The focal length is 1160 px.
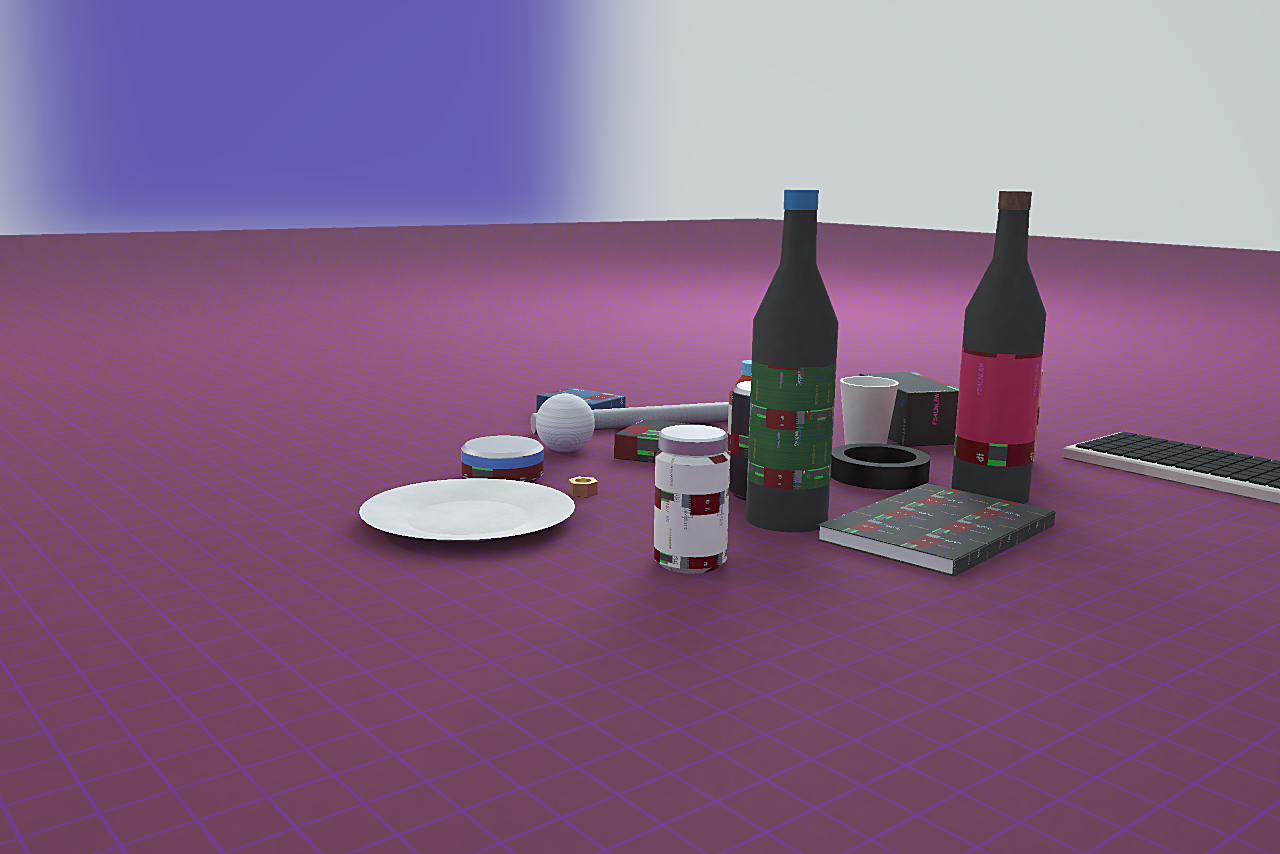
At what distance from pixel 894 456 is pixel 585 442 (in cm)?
34.1

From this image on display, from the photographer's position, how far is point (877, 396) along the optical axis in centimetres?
132.5

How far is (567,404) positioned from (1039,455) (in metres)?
0.547

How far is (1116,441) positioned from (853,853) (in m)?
0.924

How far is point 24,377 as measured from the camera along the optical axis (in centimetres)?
171.8

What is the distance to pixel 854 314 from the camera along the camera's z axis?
8.573 feet

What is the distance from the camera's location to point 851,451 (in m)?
1.263

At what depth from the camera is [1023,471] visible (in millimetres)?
1136

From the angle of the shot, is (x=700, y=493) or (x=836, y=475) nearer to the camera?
(x=700, y=493)

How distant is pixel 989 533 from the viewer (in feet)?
3.295

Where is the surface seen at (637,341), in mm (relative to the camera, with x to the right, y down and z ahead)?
(-5, -159, 2163)

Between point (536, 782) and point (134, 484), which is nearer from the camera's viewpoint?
point (536, 782)

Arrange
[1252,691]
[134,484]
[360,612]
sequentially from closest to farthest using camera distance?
[1252,691]
[360,612]
[134,484]

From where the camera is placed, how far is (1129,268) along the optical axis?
398.7 centimetres

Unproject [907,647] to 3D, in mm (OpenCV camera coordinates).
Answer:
(183, 151, 798)

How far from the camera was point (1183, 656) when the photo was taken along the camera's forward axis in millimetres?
790

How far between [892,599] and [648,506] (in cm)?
30.1
